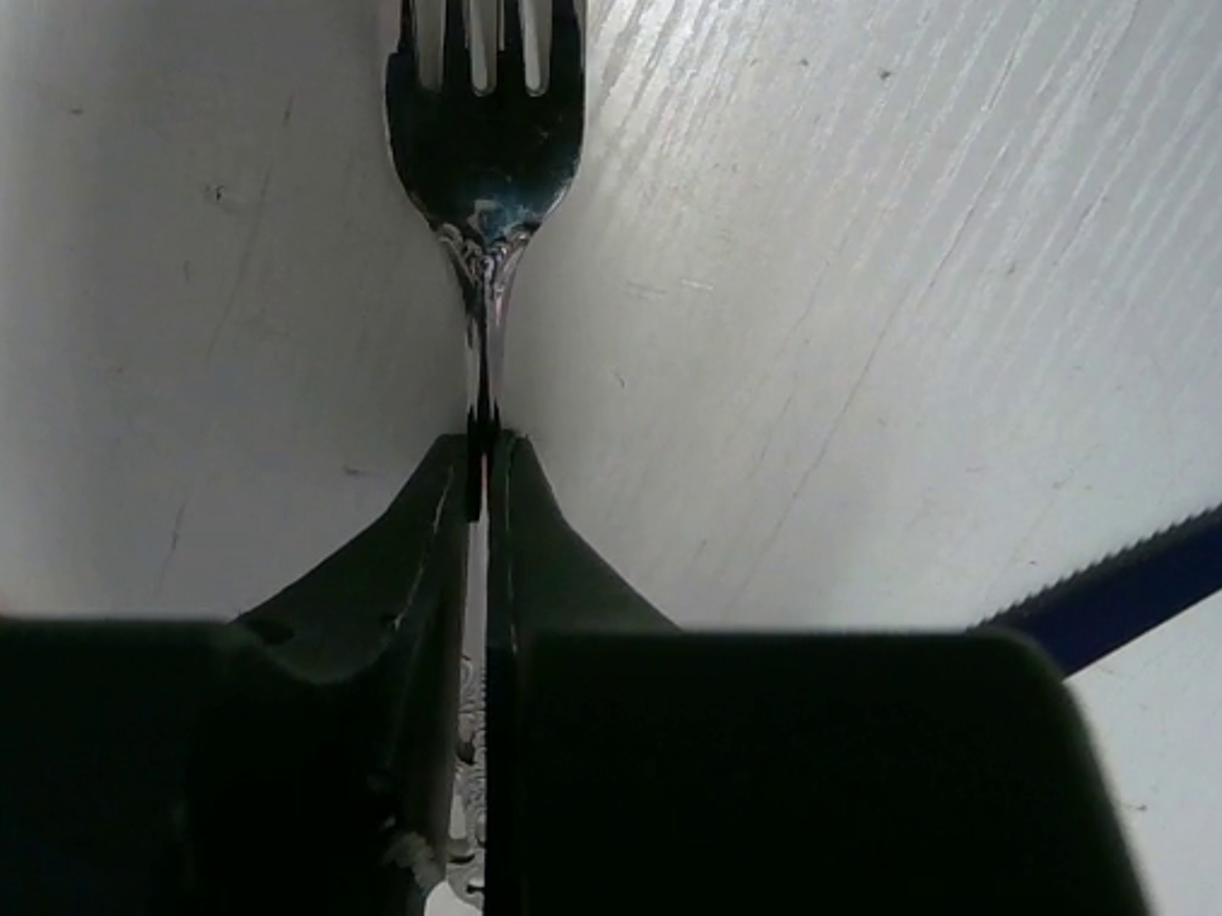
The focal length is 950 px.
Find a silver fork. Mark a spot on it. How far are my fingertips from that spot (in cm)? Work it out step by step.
Where the fingertips would meet: pixel (483, 457), depth ~ 14.9 cm
Silver fork: pixel (488, 157), depth ~ 12.1 cm
Ahead = object depth - fingertip depth = 12.1 - 14.9 = -2.8 cm
Right of the fingertips ~ 0.2 cm
Down from the fingertips ~ -4.1 cm
Total distance = sqrt(ahead**2 + right**2 + down**2) = sqrt((-2.8)**2 + 0.2**2 + (-4.1)**2) = 5.0 cm
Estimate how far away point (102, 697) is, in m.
0.03
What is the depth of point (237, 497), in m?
0.15
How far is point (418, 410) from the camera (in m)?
0.14
